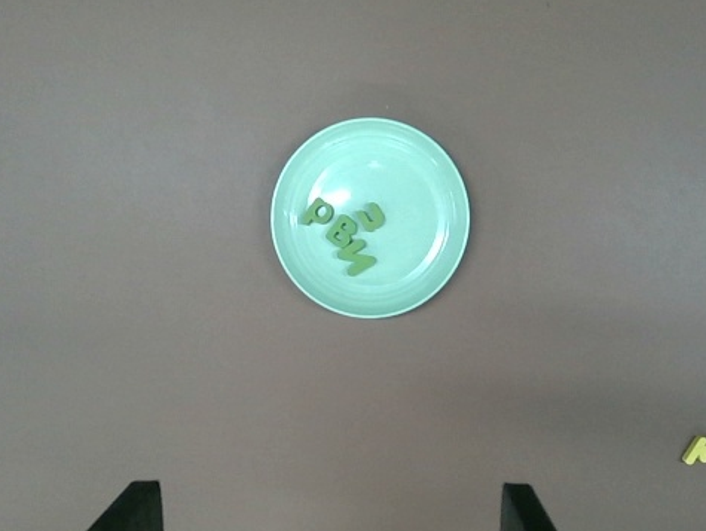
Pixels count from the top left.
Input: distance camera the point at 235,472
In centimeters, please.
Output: 63.3
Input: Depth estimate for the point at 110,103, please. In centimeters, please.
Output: 61.5
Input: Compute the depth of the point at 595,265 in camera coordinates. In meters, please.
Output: 0.595
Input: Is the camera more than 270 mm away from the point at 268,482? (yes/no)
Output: Yes
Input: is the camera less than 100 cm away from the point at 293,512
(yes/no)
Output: Yes
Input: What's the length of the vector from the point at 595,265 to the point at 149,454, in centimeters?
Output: 52.7
